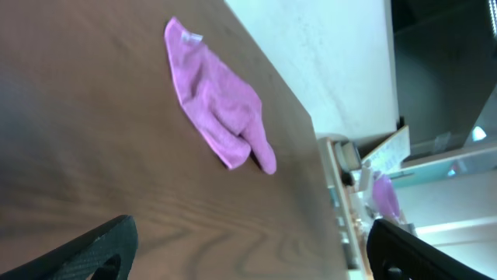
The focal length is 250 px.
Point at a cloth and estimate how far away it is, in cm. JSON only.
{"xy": [220, 101], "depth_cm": 35.0}
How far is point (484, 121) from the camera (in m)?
1.773
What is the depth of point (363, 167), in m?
1.494
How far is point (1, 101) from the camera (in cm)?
16.4
